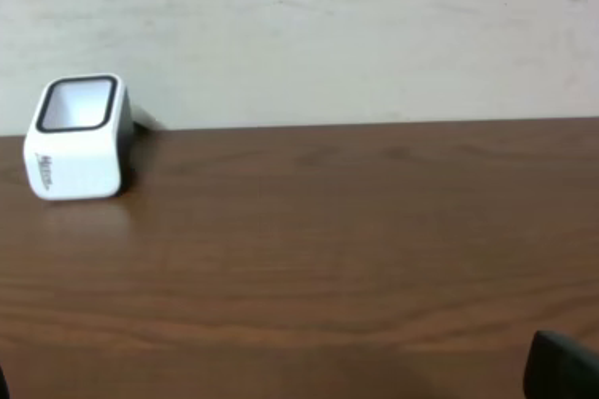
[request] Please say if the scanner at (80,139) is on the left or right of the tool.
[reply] left
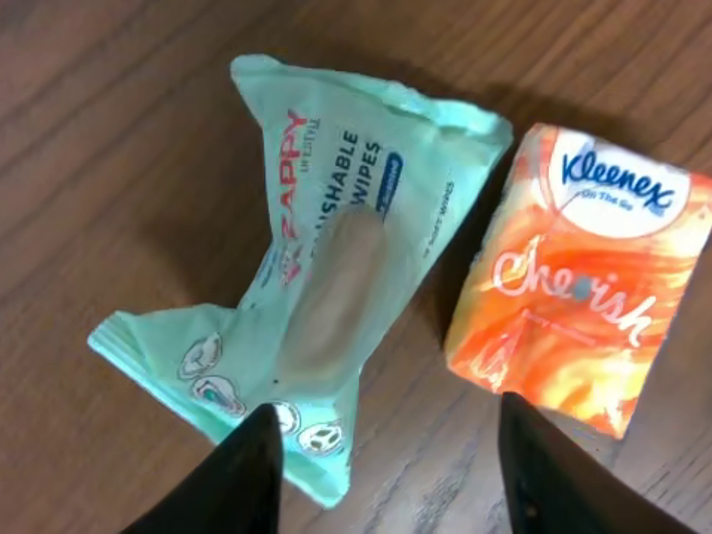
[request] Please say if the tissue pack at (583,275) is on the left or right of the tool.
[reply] right
